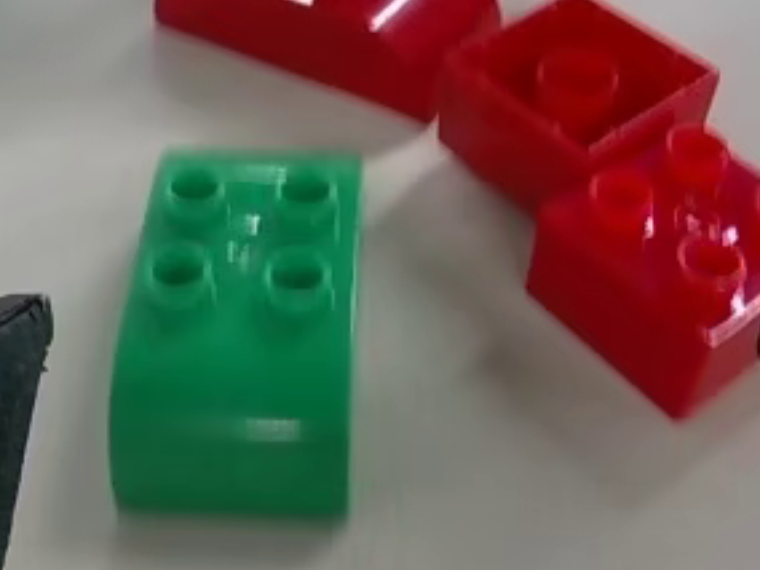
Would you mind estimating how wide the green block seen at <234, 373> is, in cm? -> 3.2 cm
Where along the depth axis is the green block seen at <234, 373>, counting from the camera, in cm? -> 14.0 cm
